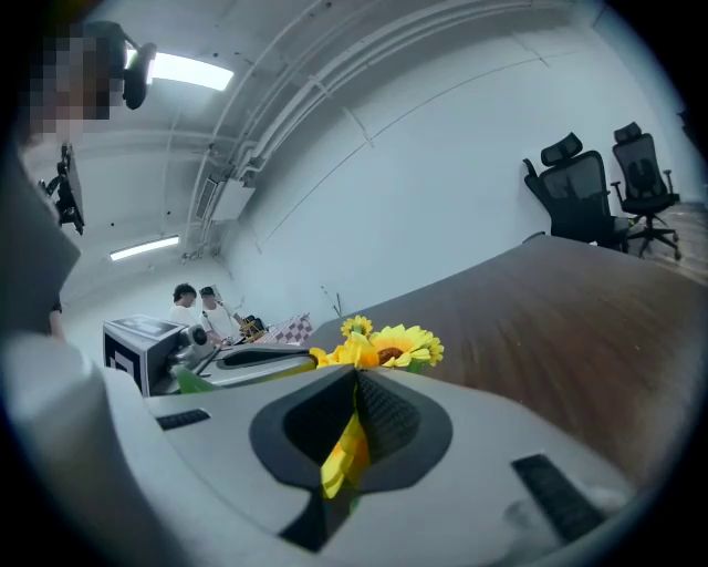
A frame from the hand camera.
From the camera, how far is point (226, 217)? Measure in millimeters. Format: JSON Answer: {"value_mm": 2291}
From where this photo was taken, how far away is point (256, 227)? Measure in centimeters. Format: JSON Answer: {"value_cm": 262.9}
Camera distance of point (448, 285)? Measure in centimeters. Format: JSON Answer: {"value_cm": 55.0}
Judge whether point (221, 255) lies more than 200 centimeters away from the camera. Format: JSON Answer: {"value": true}
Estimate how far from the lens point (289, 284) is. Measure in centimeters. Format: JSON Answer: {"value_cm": 265.8}
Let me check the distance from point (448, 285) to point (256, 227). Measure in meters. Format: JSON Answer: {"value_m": 3.101}
